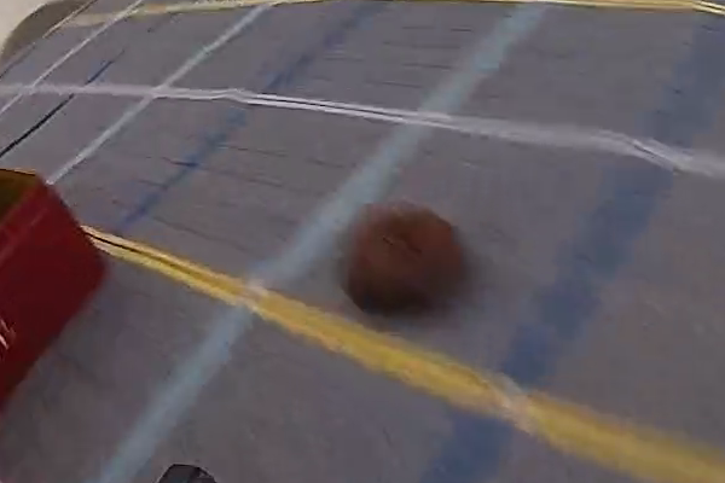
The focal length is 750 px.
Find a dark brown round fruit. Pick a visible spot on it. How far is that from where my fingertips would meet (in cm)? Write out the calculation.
Where the fingertips would meet: at (479, 478), depth ~ 12.9 cm
Dark brown round fruit: at (402, 256), depth ~ 22.0 cm
Ahead = object depth - fingertip depth = 22.0 - 12.9 = 9.1 cm
Right of the fingertips ~ -2.2 cm
Down from the fingertips ~ -4.2 cm
Total distance = sqrt(ahead**2 + right**2 + down**2) = sqrt(9.1**2 + (-2.2)**2 + (-4.2)**2) = 10.3 cm
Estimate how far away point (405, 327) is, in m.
0.224
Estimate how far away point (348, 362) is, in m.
0.220
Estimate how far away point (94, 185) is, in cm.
35.1
